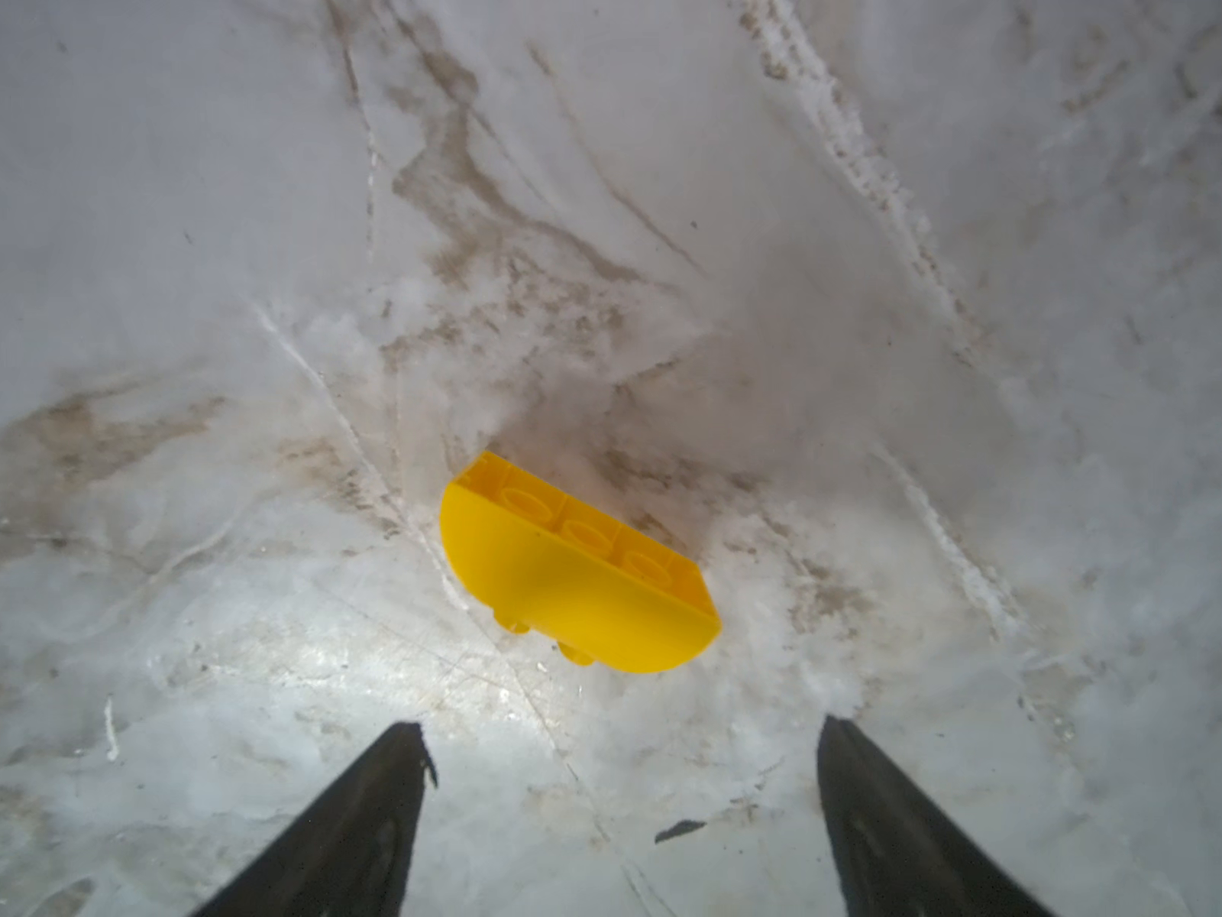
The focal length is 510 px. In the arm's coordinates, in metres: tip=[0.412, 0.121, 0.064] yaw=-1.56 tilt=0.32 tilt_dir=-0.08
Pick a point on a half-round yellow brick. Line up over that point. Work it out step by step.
Half-round yellow brick: at (577, 571)
Spot straight below the gripper: (622, 624)
Offset right in the image ≈ -0.011 m
Offset up in the image ≈ 0.026 m
Image right, in the arm's axes = (cos(yaw), sin(yaw)) = (cos(-1.56), sin(-1.56)) = (0.011, -1.000)
Image up, in the arm's axes = (-sin(yaw), cos(yaw)) = (1.000, 0.011)
Move = offset right * image right + offset up * image up = -0.011 * (0.011, -1.000) + 0.026 * (1.000, 0.011) = (0.026, 0.011) m
New position = tip + move = (0.412, 0.121) + (0.026, 0.011) = (0.438, 0.132) m
Length of the move = sqrt(0.026^2 + 0.011^2) = 0.028 m
Lined up to begin with (within 0.02 m)? 0.028 >= 0.02, so no
